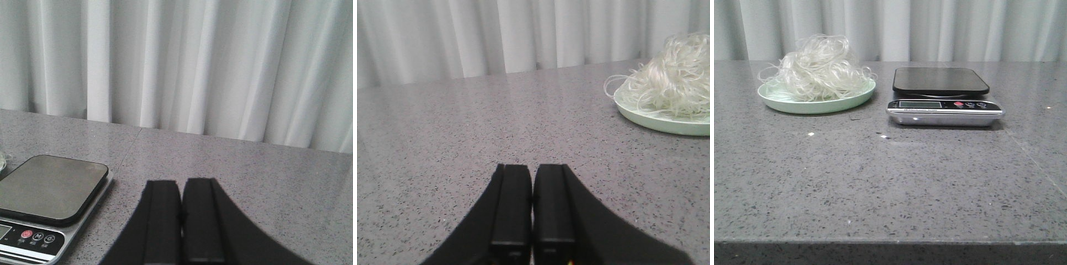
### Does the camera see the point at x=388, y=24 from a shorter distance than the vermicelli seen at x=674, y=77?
No.

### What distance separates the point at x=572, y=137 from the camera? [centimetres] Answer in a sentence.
That's 33.1 centimeters.

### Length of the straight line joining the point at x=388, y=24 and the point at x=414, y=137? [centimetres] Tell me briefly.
43.1 centimeters

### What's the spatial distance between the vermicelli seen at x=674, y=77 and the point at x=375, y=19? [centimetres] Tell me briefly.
Approximately 69.3 centimeters.

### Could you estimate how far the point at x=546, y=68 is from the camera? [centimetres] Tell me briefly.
74.6 centimeters or so.

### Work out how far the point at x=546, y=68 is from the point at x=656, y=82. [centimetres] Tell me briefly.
approx 43.5 centimeters

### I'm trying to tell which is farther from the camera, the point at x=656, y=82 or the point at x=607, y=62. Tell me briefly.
The point at x=607, y=62.

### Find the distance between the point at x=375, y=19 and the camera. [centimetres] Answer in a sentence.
I'd say 67.9 centimeters.

